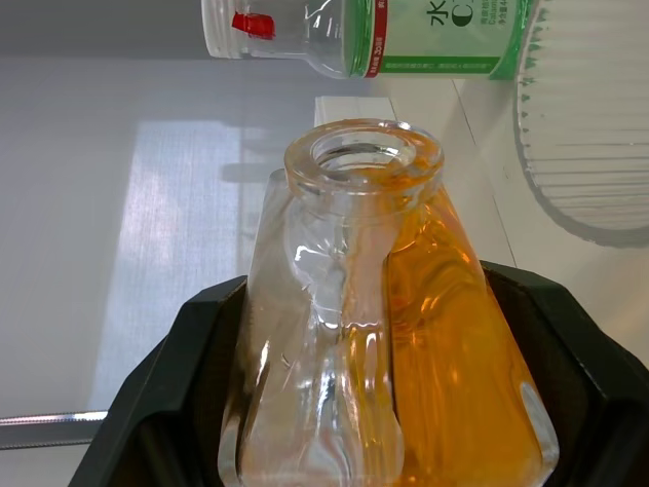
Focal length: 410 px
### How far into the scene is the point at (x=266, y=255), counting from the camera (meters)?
About 0.089 meters.

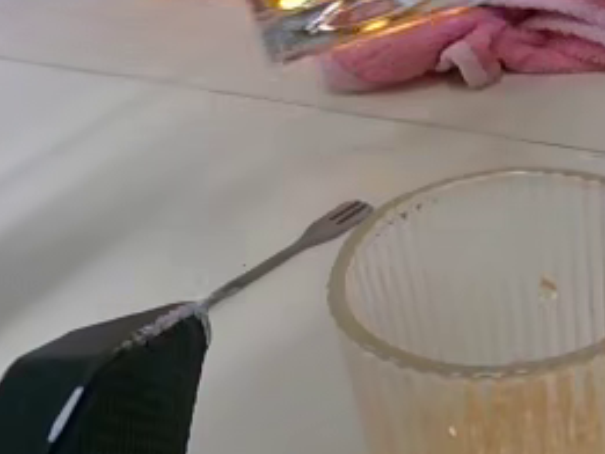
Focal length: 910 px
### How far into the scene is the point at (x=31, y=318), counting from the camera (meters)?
About 0.368 meters.

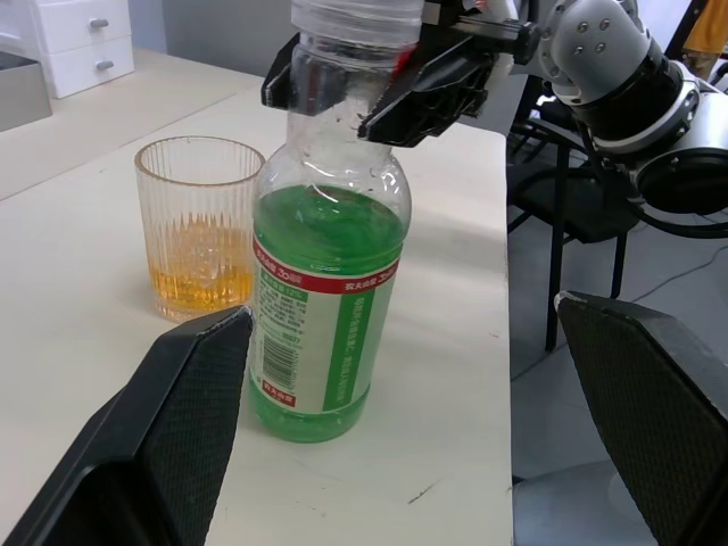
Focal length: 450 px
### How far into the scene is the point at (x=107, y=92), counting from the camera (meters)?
About 0.553 meters.

